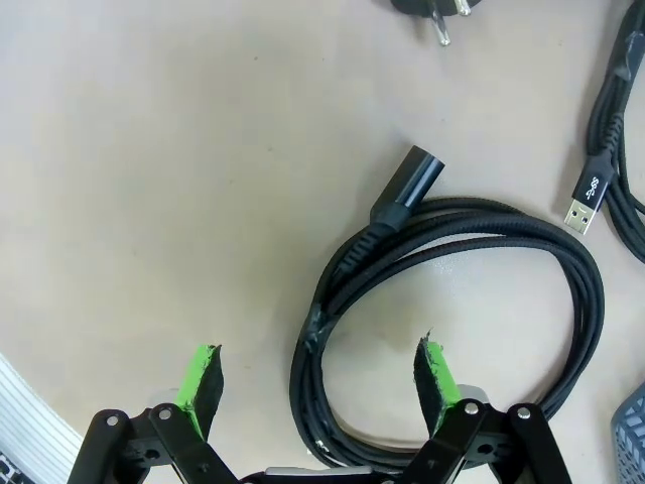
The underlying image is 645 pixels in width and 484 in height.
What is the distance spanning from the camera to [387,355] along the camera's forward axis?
6.51 inches

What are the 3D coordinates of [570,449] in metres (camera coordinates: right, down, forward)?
(0.184, 0.149, 0.199)

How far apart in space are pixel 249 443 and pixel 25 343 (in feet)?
0.51

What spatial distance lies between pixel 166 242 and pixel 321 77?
95mm

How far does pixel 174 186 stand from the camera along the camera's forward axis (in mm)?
142

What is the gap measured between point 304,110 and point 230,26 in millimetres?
47

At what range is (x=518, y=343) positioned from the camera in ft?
0.54

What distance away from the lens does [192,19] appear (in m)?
0.12

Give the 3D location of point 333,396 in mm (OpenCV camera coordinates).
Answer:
(4, 73, 173)

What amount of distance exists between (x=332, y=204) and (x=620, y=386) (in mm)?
237

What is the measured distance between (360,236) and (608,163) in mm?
116

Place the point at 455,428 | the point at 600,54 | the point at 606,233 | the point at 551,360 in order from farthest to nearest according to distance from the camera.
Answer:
the point at 551,360
the point at 606,233
the point at 600,54
the point at 455,428

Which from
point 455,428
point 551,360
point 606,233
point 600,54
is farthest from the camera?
point 551,360

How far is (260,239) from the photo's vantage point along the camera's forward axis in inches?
5.86

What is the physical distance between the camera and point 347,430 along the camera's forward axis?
180mm

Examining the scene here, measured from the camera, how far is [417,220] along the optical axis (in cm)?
14.3

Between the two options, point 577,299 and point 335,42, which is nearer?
point 335,42

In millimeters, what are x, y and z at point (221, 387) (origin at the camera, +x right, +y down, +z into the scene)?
(-39, 52, 128)

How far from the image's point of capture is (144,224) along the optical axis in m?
0.15

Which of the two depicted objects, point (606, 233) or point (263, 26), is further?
point (606, 233)

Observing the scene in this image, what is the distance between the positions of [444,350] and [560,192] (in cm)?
9.3

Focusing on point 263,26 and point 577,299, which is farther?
point 577,299

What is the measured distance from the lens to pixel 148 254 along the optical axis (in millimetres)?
151
